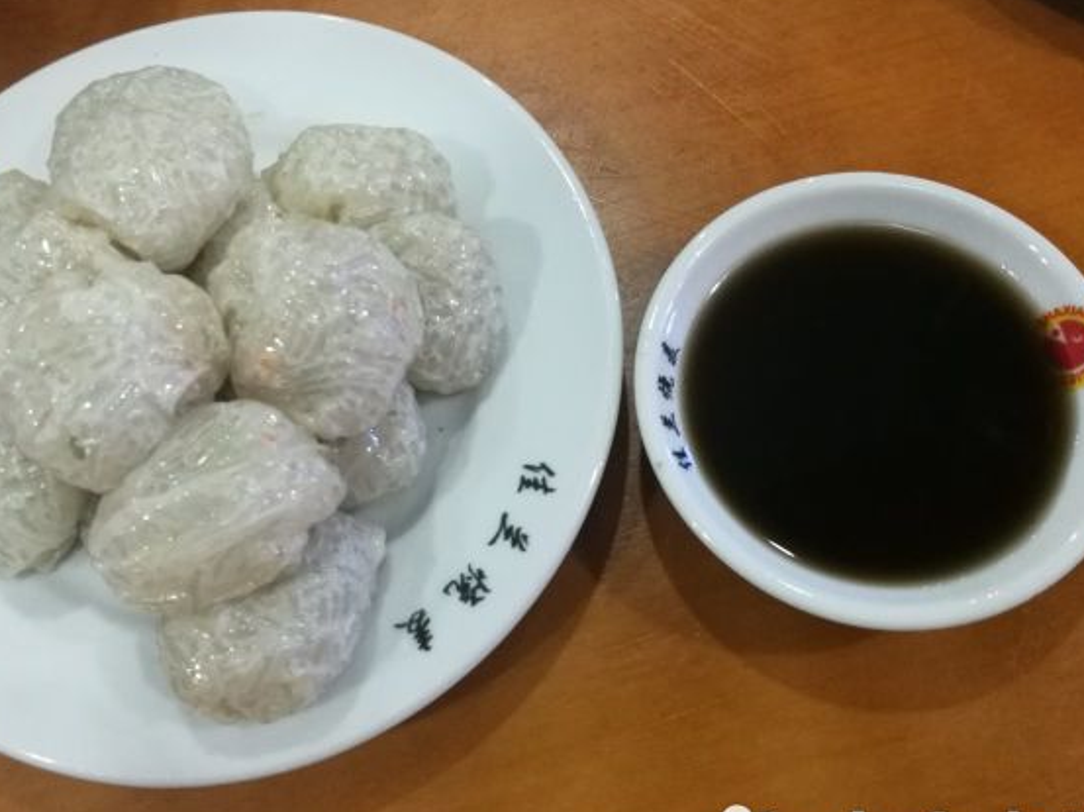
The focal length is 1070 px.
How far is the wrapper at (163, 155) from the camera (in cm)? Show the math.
Edges: (68, 102), (233, 215)
True size: about 5.1 cm
Size in the image = sqrt((233 - 68)^2 + (215 - 102)^2) = 200 px
Depth = focal length * true size / size in the image = 1070 * 5.1 / 200 = 27.3 cm
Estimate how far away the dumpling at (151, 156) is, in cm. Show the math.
Edges: (75, 94), (233, 215)
True size: about 5.1 cm
Size in the image = sqrt((233 - 75)^2 + (215 - 94)^2) = 199 px
Depth = focal length * true size / size in the image = 1070 * 5.1 / 199 = 27.4 cm
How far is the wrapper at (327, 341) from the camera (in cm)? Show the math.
Edges: (315, 219), (317, 437)
True size: about 5.0 cm
Size in the image = sqrt((317 - 315)^2 + (437 - 219)^2) = 218 px
Depth = focal length * true size / size in the image = 1070 * 5.0 / 218 = 24.5 cm
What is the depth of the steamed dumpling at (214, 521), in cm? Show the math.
Edges: (299, 426), (123, 601)
True size: about 5.5 cm
Size in the image = sqrt((299 - 123)^2 + (601 - 426)^2) = 248 px
Depth = focal length * true size / size in the image = 1070 * 5.5 / 248 = 23.7 cm
